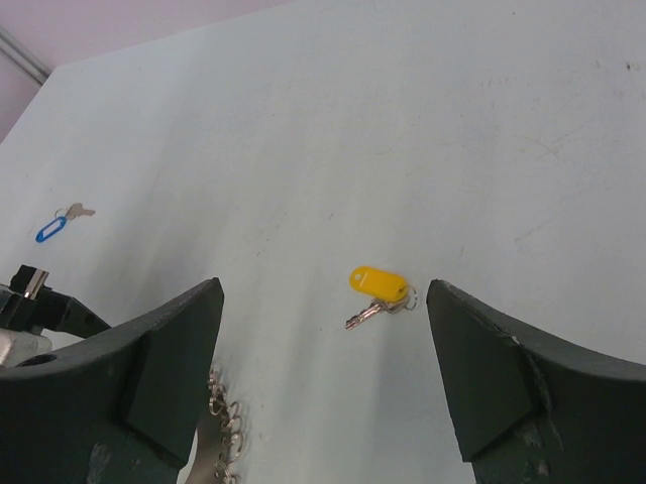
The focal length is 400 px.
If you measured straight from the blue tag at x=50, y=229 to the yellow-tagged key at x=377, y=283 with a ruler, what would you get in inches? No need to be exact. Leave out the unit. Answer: 18
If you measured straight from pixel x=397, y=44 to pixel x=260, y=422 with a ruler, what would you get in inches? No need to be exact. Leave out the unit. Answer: 16
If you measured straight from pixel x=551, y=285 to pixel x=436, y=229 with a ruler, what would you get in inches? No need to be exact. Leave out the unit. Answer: 4
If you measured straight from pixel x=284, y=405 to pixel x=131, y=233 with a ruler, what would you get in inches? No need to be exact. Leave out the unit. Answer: 11
